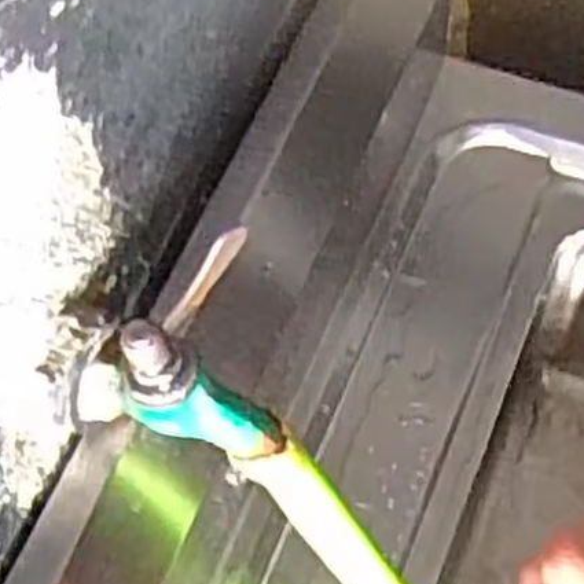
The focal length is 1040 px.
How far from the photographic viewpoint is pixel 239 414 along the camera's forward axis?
31.6cm

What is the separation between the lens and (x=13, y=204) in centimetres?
28.4

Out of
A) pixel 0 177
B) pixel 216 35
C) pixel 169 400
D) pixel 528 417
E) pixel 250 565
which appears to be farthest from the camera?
pixel 528 417

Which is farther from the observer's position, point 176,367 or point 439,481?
point 439,481

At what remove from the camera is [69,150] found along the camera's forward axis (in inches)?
11.94

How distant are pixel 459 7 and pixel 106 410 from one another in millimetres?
398

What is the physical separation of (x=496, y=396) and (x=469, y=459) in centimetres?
3.5

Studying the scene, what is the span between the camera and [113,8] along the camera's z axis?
0.990 ft

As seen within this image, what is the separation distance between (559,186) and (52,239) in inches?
12.15

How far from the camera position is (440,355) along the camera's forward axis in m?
0.488

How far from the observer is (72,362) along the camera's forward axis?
323mm

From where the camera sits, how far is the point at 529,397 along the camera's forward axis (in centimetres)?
66.2

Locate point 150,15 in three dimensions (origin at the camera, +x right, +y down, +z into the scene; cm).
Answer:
(-4.4, -8.5, 32.5)

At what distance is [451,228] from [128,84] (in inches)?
9.03

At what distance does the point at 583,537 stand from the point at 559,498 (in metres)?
0.161

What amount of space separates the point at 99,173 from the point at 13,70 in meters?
0.064

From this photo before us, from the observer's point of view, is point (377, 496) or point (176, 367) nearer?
point (176, 367)

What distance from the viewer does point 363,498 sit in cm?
45.8

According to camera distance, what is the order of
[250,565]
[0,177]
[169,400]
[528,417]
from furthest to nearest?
1. [528,417]
2. [250,565]
3. [169,400]
4. [0,177]

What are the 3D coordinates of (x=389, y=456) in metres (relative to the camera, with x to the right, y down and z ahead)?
(0.044, 0.075, 0.468)

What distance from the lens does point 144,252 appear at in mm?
377

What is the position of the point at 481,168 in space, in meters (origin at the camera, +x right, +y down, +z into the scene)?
(0.098, -0.064, 0.533)
